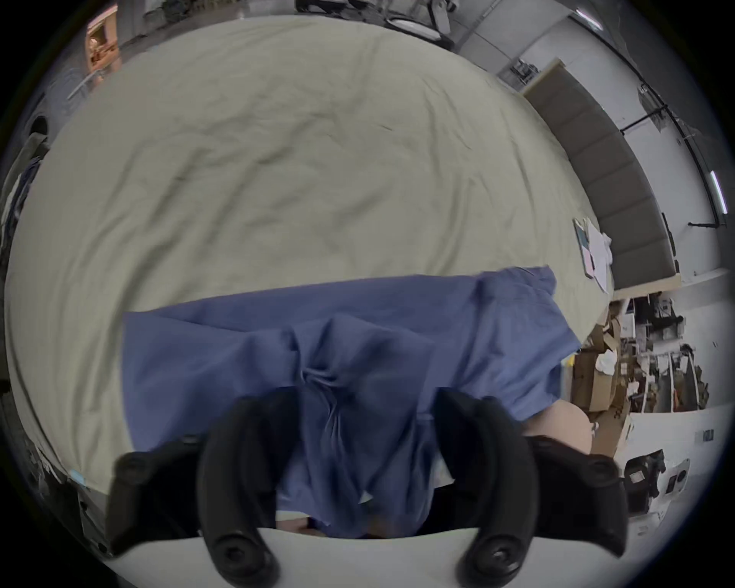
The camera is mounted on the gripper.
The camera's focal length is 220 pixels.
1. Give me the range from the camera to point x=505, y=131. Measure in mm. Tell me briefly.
Close to 351 millimeters.
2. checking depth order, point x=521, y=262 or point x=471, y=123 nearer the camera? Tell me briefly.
Looks like point x=521, y=262.
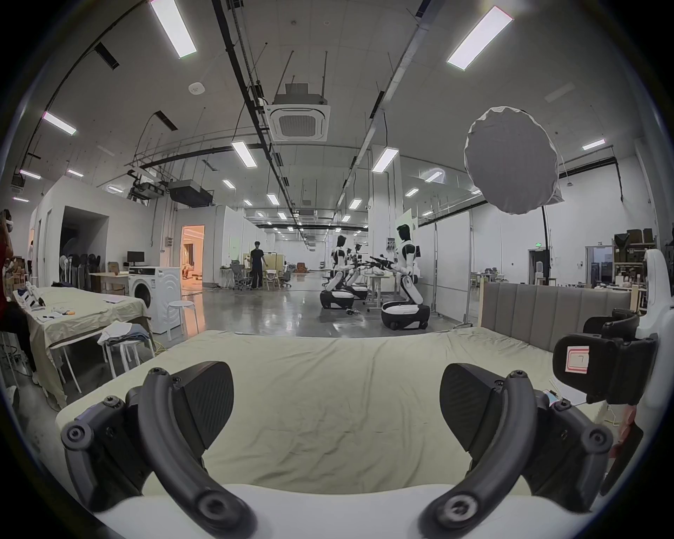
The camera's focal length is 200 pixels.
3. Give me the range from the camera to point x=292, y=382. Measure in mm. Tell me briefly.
Close to 649 millimeters.
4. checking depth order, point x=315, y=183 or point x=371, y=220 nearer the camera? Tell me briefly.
Looks like point x=371, y=220.
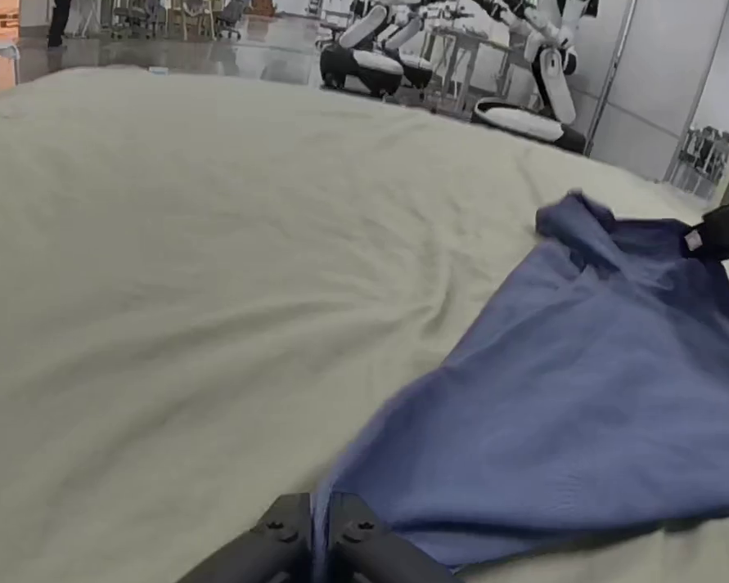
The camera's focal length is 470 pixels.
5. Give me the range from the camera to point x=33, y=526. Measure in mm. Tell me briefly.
Close to 130 millimeters.
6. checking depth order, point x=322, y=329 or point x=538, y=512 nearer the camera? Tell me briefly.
Looks like point x=538, y=512.
